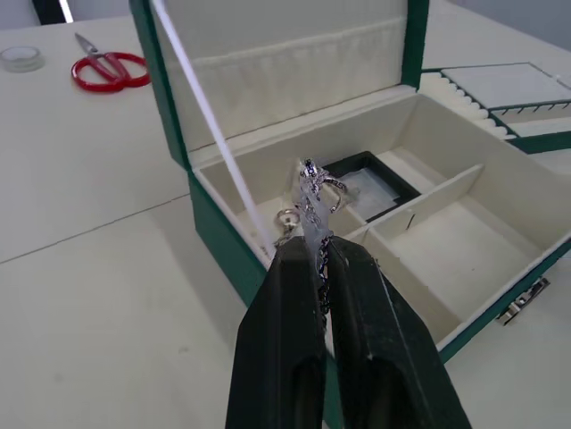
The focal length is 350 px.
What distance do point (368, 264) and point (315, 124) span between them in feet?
0.655

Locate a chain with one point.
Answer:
(311,199)

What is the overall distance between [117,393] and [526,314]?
25.7 centimetres

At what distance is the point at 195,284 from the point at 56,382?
0.290 feet

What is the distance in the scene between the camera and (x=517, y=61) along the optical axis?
532mm

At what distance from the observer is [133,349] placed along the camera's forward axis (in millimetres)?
198

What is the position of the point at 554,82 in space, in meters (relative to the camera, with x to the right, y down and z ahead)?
(0.358, -0.176, 0.459)

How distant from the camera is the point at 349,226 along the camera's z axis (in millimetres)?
239

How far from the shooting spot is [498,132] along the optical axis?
1.151 feet

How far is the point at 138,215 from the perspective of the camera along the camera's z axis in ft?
0.865

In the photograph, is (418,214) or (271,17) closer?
(271,17)

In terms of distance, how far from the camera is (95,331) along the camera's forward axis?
0.203m

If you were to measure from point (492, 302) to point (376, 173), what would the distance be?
0.151 meters

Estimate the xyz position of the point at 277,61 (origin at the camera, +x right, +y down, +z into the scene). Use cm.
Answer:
(-0.5, -10.4, 23.7)

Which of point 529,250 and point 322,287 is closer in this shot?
point 322,287

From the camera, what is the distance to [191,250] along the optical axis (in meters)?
0.247

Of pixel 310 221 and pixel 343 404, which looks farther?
pixel 310 221

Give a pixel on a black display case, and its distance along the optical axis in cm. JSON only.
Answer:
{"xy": [361, 179], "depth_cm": 29.4}

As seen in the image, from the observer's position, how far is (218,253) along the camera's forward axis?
0.229m
